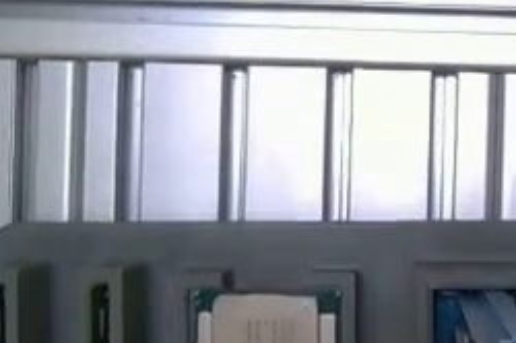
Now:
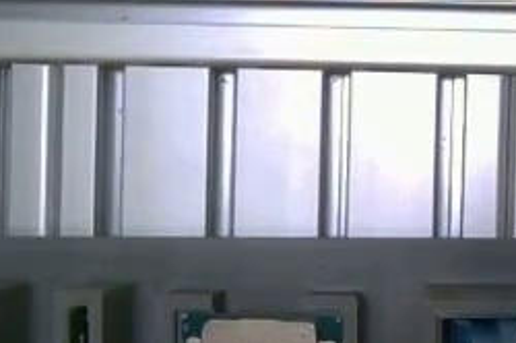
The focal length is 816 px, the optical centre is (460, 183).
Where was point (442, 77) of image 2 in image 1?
[436, 75]
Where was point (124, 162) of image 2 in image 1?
[142, 151]
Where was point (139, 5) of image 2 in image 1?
[156, 6]
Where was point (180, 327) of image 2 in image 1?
[192, 303]
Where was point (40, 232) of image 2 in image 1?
[63, 217]
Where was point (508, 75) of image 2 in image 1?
[496, 73]
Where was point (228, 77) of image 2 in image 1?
[238, 73]
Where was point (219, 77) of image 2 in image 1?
[231, 73]
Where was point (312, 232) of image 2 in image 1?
[317, 216]
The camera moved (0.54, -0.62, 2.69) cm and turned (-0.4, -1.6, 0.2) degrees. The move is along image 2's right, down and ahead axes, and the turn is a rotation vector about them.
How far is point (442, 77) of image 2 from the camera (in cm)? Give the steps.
Same point in image 1: (436, 75)
Lens distortion: small
Corrected for the turn = (436, 75) rotated by (0.4, 1.6, -0.2) degrees = (458, 69)
Disparity in x = 458 - 442 = 16 px
Pixels from centre = 458 - 460 = -2 px
Depth = (focal length * move right - pixels from centre * move ahead) / disparity = (816 * 0.54 - (-2) * 2.69) / 16 = (440.64 - (-5.38)) / 16 = 446.02 / 16 = 27.9 cm
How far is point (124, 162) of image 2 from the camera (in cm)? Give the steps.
Same point in image 1: (142, 151)
Lens distortion: small
Corrected for the turn = (142, 151) rotated by (0.4, 1.6, -0.2) degrees = (168, 147)
Disparity in x = 168 - 124 = 44 px
Pixels from centre = 168 - 460 = -292 px
Depth = (focal length * move right - pixels from centre * move ahead) / disparity = (816 * 0.54 - (-292) * 2.69) / 44 = (440.64 - (-785.48)) / 44 = 1226.12 / 44 = 27.9 cm
